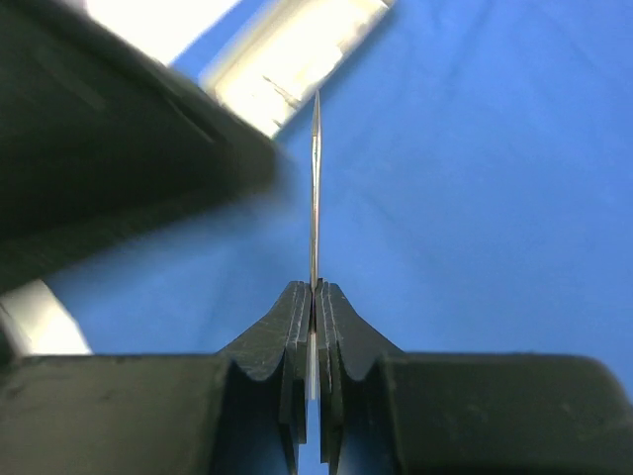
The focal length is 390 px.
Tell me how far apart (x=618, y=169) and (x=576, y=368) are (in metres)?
0.367

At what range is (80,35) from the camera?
61 millimetres

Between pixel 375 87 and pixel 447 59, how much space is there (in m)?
0.070

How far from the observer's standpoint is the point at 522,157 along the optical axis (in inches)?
12.93

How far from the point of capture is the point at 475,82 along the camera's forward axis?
1.141 ft

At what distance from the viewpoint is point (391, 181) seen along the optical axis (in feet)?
1.129

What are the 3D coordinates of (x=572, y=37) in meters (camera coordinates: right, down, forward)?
(0.228, -0.176, 0.341)

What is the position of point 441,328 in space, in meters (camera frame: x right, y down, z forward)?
(0.103, 0.075, 0.315)

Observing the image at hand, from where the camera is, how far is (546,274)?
0.309 metres

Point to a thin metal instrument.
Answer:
(316, 187)

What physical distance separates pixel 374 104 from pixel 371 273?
15.6 centimetres

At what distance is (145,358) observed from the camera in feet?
0.109

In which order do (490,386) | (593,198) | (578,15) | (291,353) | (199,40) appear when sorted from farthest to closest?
(199,40)
(578,15)
(593,198)
(291,353)
(490,386)

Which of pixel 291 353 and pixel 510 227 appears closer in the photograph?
pixel 291 353

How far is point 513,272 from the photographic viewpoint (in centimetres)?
31.3

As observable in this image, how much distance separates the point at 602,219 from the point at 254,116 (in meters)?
0.315

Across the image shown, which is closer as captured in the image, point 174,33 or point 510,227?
point 510,227

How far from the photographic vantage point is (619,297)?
297 mm
